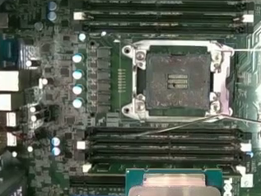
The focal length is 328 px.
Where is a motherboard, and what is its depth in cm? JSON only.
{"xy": [49, 71], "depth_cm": 30.2}
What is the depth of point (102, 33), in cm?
29.9
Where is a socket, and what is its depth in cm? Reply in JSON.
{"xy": [176, 80], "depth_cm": 30.2}
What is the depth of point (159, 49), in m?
0.300
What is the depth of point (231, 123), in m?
0.307
